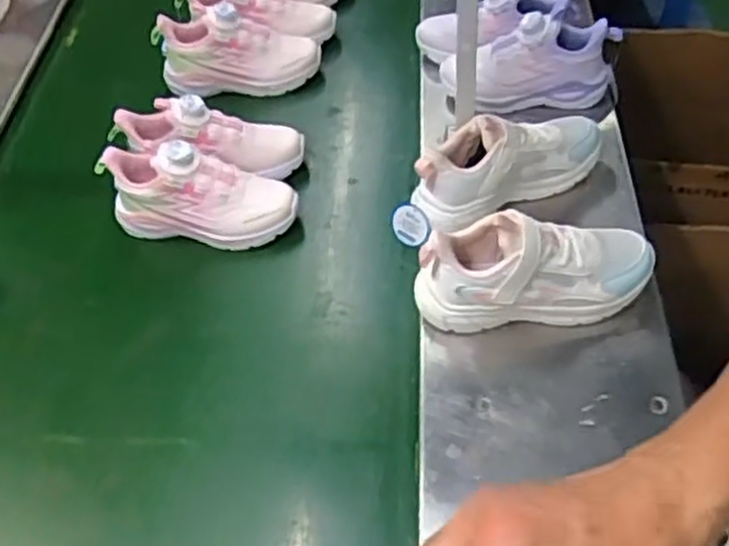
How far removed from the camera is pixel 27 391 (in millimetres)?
827

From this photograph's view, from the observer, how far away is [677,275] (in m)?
1.23

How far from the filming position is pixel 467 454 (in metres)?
0.70

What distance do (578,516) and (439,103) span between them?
780 mm

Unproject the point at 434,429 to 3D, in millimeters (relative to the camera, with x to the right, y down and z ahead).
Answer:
(64, 144, 715)

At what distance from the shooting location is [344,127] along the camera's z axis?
3.455 feet

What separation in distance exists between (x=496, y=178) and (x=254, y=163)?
0.31 meters

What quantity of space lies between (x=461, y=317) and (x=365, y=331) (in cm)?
11.6

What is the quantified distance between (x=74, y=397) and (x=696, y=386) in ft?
3.22

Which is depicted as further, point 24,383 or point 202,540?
point 24,383

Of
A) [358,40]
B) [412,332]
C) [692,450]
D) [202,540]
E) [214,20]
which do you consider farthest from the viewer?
[358,40]

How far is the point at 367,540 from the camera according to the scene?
0.69 meters

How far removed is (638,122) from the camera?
156.2 centimetres

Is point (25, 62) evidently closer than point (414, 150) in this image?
No

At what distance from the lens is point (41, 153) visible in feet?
3.55

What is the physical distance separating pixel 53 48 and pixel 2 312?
0.55m

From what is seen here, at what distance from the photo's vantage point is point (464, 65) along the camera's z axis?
0.84m

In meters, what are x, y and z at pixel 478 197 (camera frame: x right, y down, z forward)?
(0.123, -0.081, 0.842)

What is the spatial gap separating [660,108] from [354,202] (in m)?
0.87

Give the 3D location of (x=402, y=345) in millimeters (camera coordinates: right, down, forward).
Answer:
(40, 75, 811)

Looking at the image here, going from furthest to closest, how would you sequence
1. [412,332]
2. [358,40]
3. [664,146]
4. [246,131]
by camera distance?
[664,146] → [358,40] → [246,131] → [412,332]

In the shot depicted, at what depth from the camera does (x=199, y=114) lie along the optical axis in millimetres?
939

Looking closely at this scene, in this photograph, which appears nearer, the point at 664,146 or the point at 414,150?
the point at 414,150
